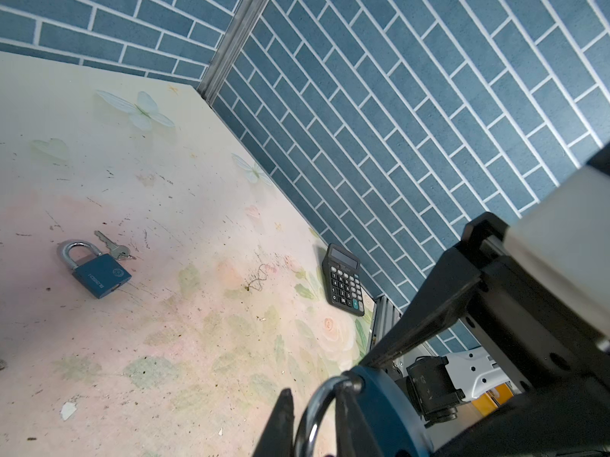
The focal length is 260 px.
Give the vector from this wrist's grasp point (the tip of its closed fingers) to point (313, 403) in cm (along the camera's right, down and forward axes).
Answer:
(0.1, 0.4, 0.3)

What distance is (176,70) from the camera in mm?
618

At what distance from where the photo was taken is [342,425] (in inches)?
2.70

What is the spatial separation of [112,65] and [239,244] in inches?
15.19

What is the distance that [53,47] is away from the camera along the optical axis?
420 millimetres

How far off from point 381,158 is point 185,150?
43.7cm

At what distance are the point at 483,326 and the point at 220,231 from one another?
15.71 inches

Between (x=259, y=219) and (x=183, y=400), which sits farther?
(x=259, y=219)

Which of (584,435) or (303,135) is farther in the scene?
(303,135)

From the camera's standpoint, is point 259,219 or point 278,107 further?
point 278,107

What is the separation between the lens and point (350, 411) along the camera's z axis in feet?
0.243

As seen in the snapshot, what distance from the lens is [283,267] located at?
1.663ft

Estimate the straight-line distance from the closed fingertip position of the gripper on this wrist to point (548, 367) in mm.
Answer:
104

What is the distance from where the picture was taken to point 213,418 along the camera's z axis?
273mm

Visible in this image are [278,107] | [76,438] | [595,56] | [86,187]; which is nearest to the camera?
[76,438]

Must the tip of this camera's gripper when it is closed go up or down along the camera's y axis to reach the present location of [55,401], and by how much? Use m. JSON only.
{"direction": "down", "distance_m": 0.075}

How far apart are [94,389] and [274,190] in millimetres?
500

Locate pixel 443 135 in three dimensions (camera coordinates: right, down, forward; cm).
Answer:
(30.9, -19.1, 57.7)

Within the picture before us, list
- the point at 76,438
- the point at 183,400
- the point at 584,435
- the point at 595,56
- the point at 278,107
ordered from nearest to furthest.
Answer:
the point at 584,435 < the point at 76,438 < the point at 183,400 < the point at 595,56 < the point at 278,107

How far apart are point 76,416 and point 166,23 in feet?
1.965

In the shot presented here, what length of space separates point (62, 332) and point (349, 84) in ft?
2.096

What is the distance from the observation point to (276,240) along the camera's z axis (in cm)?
54.4

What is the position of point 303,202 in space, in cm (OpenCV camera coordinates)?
(-0.5, -6.7, 75.2)

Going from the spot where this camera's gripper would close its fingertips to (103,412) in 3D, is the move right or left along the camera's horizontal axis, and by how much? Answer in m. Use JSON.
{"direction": "left", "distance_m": 0.180}

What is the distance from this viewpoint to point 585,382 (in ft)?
0.269

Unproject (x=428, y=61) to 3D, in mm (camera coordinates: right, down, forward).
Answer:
(257, -319, 548)

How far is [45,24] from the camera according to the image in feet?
1.291
